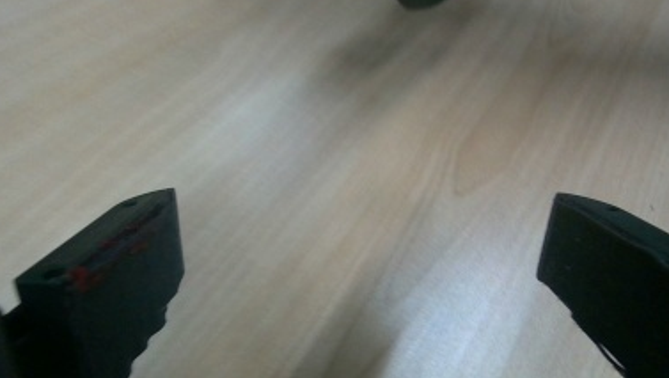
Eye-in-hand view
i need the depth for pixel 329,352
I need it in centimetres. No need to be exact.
Approximately 13 centimetres.
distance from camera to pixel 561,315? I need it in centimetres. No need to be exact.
Pixel 561,315 sits about 15 centimetres away.
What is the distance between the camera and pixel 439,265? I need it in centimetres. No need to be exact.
The depth is 15 centimetres.
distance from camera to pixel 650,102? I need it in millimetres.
Depth: 221 millimetres.
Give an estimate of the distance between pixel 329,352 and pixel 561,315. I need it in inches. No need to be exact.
Best guess: 4 inches.
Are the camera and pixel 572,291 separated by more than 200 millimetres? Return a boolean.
false
